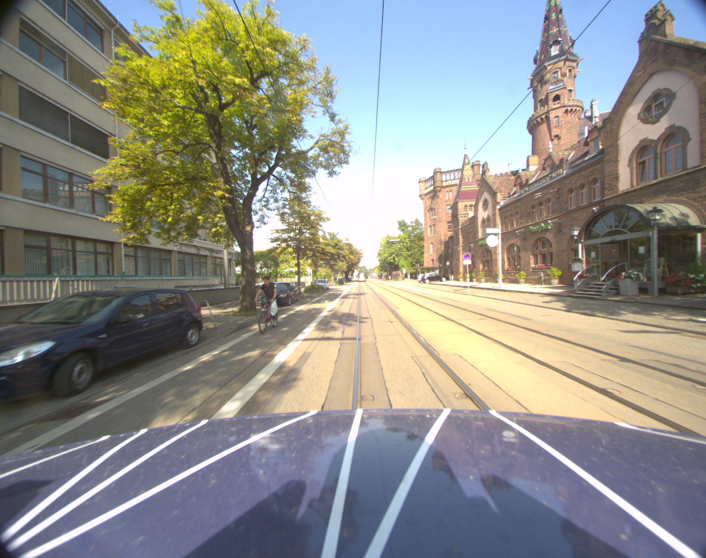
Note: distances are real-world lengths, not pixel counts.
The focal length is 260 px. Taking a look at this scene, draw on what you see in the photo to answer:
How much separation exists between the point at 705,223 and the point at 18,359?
20605 millimetres

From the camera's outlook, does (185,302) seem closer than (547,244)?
Yes

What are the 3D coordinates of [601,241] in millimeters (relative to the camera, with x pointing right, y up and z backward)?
(12850, 1906, -12903)

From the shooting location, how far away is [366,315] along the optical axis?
11.0 meters

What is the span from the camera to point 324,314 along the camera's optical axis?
38.5ft

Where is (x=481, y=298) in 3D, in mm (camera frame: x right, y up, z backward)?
(8717, -1350, -17131)

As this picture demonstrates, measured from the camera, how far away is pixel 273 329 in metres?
8.22

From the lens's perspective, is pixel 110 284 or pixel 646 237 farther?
pixel 110 284

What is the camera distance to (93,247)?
18502 millimetres

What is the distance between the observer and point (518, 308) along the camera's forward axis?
1224 cm

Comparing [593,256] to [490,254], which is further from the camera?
[490,254]

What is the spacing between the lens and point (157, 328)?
5468 mm

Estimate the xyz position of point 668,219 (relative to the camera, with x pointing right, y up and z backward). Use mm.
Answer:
(13672, 2560, -10757)

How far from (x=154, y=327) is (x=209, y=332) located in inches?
129

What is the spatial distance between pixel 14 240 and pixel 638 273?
32750mm

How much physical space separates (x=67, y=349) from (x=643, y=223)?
1842 cm

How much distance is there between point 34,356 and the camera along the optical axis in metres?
3.63

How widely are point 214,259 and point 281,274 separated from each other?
25334 millimetres

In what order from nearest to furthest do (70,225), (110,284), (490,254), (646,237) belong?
(646,237) < (70,225) < (110,284) < (490,254)

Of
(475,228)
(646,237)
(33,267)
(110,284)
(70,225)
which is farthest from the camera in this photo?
(475,228)

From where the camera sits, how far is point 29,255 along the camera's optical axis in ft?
49.4

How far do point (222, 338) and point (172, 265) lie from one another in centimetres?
2231

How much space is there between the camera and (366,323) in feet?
30.3
